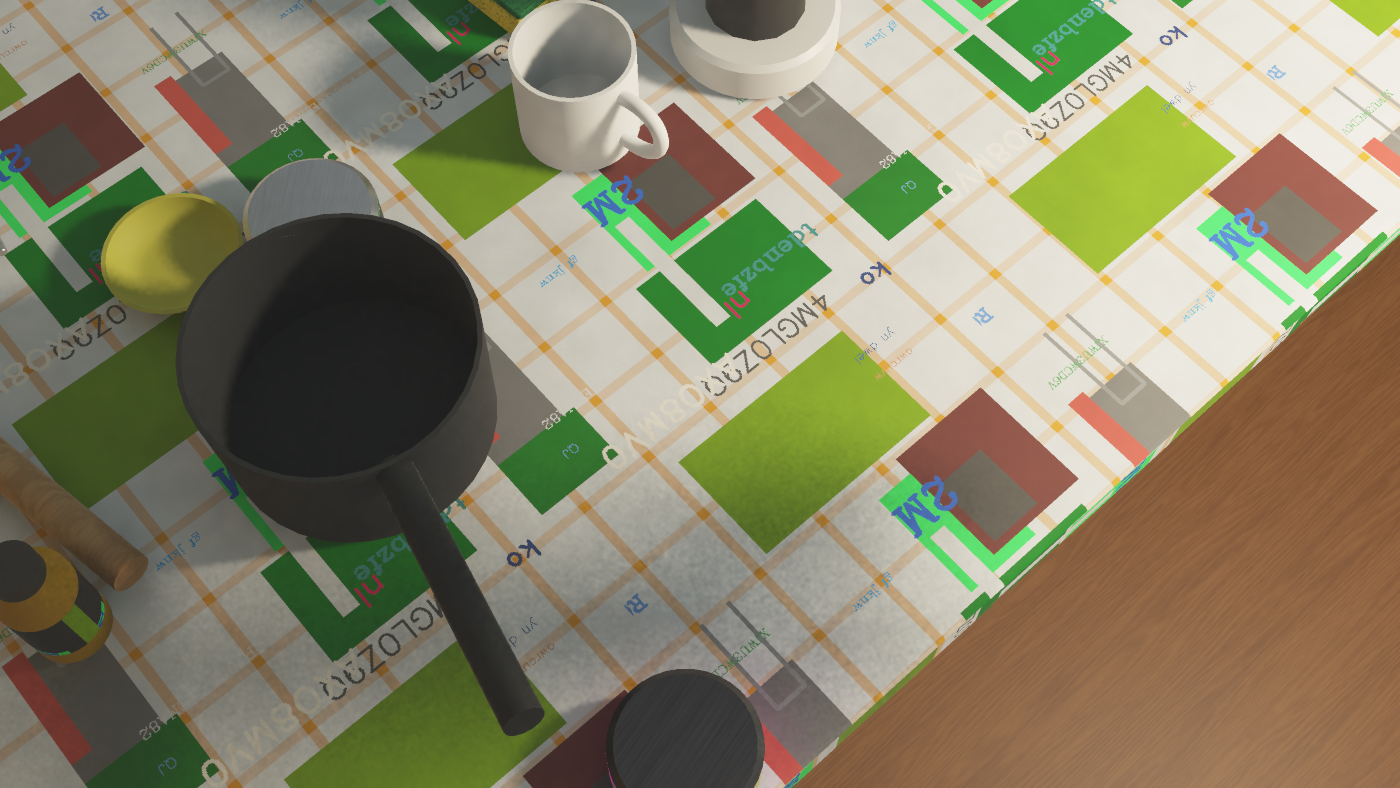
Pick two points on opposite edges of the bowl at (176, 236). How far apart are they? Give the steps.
Real size ≈ 8.6 cm
Opposite edges: (122, 301), (209, 198)
Size in the image = √((209 - 122)² + (301 - 198)²) = 135 px
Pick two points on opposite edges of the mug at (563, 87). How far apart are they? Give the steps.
Real size ≈ 7.8 cm
Opposite edges: (515, 97), (637, 74)
Size in the image = √((637 - 515)² + (97 - 74)²) = 124 px
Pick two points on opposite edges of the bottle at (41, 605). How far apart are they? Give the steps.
Real size ≈ 4.5 cm
Opposite edges: (18, 635), (73, 567)
Size in the image = √((73 - 18)² + (635 - 567)²) = 87 px
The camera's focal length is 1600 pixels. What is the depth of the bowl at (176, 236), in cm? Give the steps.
Distance from the camera = focal length × real size / size in the image = 1600 × 8.6 / 135 = 101.9 cm
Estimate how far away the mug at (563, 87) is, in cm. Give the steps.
Distance from the camera = focal length × real size / size in the image = 1600 × 7.8 / 124 = 100.6 cm
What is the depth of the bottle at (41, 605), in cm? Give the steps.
Distance from the camera = focal length × real size / size in the image = 1600 × 4.5 / 87 = 82.8 cm
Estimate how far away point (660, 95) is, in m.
1.08
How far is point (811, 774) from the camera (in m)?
1.62
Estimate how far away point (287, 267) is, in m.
0.95
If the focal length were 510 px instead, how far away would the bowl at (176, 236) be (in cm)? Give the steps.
Distance from the camera = focal length × real size / size in the image = 510 × 8.6 / 135 = 32.5 cm
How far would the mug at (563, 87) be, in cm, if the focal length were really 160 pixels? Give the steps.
Distance from the camera = focal length × real size / size in the image = 160 × 7.8 / 124 = 10.1 cm
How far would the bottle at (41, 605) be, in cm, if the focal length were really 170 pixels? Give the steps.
Distance from the camera = focal length × real size / size in the image = 170 × 4.5 / 87 = 8.8 cm
